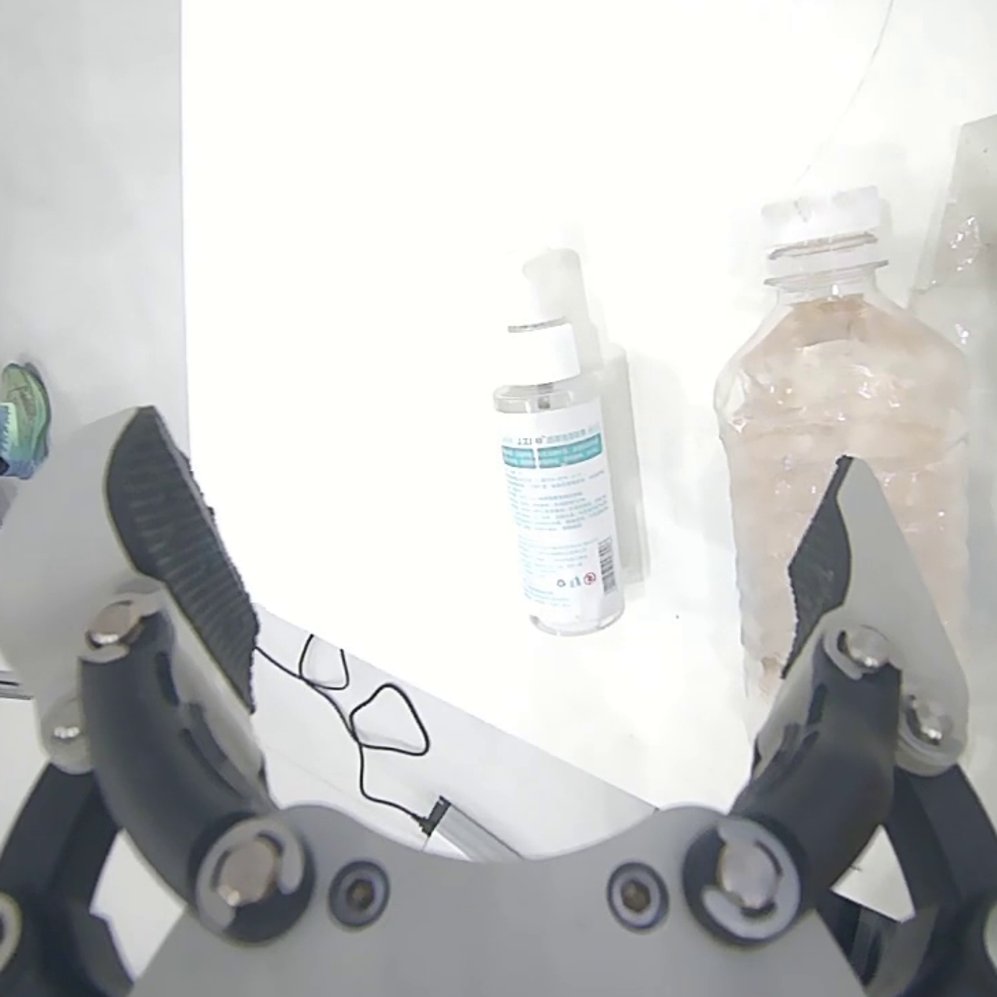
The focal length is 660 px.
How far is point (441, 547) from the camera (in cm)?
30.6
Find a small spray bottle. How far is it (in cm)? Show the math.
Location: (549, 404)
Edges: (531, 277), (577, 635)
Apparent span = sqrt((577 - 531)^2 + (635 - 277)^2) = 361 px
True span: about 13.1 cm
Distance = focal length * true span / apparent span = 660 * 13.1 / 361 = 24.0 cm
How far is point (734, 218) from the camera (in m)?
0.214
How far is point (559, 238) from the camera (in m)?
0.241
